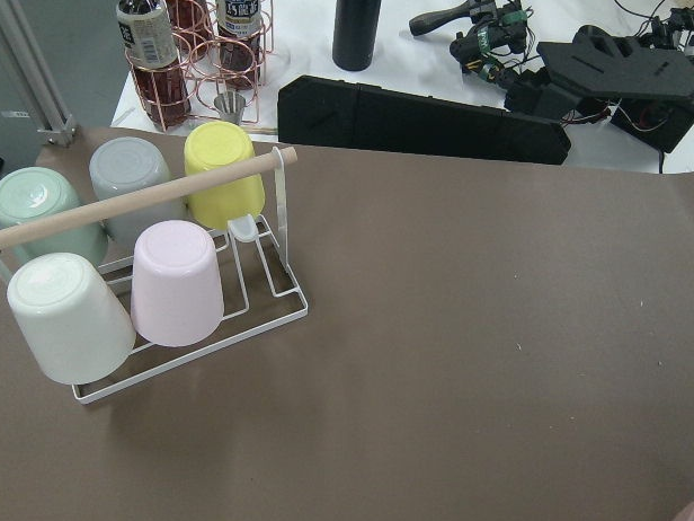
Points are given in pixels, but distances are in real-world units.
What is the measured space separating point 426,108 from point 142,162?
1.254 feet

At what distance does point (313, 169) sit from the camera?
2.125 ft

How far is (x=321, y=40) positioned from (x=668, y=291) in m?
0.689

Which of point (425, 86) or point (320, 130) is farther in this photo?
point (425, 86)

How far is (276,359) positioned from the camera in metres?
0.516

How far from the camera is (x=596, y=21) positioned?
106.1cm

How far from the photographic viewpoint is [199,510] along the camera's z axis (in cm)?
44.0

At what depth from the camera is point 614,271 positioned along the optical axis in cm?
61.2

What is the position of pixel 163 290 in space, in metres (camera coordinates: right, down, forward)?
(-0.134, 0.022, 0.384)

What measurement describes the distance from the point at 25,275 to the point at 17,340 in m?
0.179

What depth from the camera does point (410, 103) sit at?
670 millimetres

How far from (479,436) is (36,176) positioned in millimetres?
441

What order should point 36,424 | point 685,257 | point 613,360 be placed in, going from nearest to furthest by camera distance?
point 36,424, point 613,360, point 685,257

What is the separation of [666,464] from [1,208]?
620mm

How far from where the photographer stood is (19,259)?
0.417 metres

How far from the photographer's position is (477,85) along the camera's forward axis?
91.9 centimetres

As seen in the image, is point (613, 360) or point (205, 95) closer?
point (613, 360)

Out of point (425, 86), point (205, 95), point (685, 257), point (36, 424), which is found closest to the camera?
point (36, 424)

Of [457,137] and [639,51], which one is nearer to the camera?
[457,137]

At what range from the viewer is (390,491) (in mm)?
462

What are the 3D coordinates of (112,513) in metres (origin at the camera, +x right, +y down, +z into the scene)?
(-0.194, 0.209, 0.432)

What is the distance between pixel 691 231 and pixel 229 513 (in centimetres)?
62.7

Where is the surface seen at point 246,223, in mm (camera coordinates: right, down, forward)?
(-78, -28, 407)
